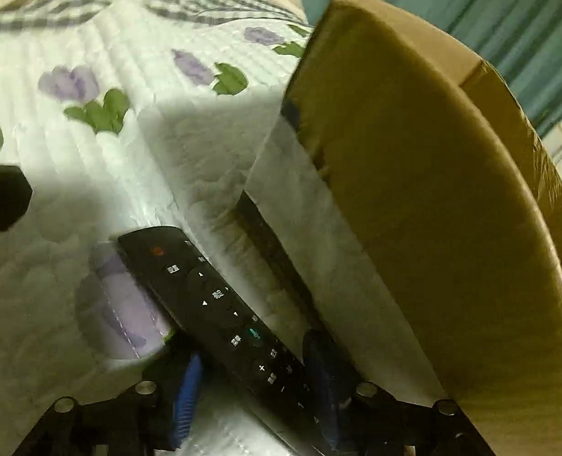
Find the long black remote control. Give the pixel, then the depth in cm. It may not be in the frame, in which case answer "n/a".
x=224, y=316, 8.9 centimetres
